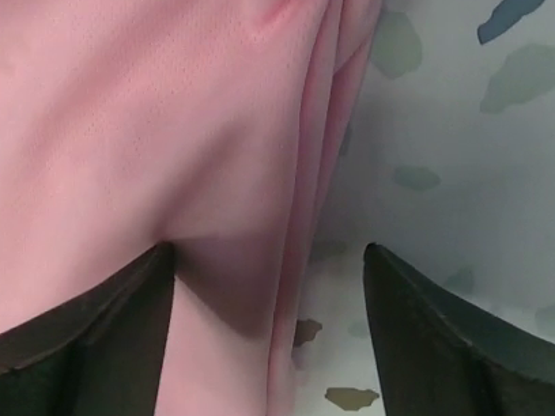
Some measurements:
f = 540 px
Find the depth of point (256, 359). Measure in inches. Estimated at 6.0 inches.
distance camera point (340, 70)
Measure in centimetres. I'd estimate 12.4 centimetres.
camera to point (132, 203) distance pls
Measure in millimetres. 136 millimetres, roughly.
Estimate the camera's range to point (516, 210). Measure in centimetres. Its depth is about 13.0 centimetres.
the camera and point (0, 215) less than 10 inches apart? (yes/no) yes
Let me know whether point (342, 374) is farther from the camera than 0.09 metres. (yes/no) yes
